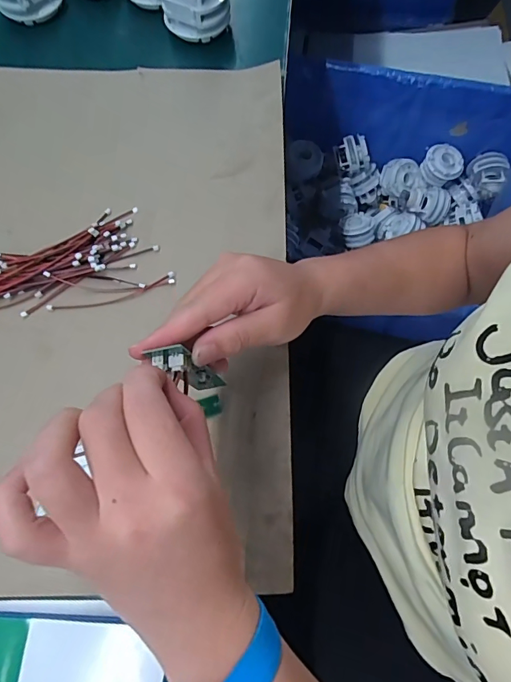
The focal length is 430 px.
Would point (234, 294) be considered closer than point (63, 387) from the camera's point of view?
Yes

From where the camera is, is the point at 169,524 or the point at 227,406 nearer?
the point at 169,524

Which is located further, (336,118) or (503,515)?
(336,118)

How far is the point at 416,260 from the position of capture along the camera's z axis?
0.349 metres

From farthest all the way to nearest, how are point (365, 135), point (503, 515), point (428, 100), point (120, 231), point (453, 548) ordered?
point (365, 135)
point (428, 100)
point (120, 231)
point (453, 548)
point (503, 515)

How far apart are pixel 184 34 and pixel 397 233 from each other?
1.683 ft

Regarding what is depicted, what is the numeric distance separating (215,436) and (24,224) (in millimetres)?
300

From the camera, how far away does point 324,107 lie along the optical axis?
71.3 cm

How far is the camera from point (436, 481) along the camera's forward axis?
0.273 m

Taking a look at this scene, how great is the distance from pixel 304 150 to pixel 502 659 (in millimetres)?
726

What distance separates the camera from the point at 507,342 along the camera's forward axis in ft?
0.762

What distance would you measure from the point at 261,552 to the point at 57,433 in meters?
0.184

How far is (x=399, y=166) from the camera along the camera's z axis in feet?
2.519

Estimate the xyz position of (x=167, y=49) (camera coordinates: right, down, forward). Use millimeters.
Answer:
(-94, -313, 446)

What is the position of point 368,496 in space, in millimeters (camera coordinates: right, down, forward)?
(115, 156, 438)

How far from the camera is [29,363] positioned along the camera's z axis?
356 millimetres

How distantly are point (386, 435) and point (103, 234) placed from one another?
1.096 ft

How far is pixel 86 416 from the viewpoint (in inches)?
7.18

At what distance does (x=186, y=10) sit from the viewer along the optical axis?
0.409 meters

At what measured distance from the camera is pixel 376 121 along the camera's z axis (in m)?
0.716

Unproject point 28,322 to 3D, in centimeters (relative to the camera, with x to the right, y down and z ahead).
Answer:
(-18.6, -1.6, 36.2)

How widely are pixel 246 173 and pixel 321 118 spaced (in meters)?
0.427

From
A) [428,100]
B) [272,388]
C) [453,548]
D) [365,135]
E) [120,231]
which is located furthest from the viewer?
[365,135]
